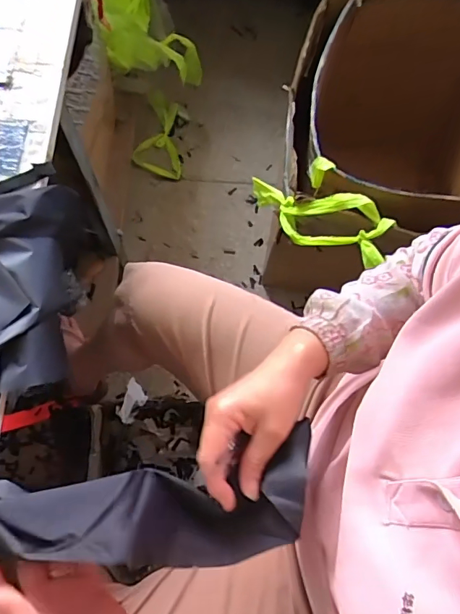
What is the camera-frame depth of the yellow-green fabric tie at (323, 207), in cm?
87.8
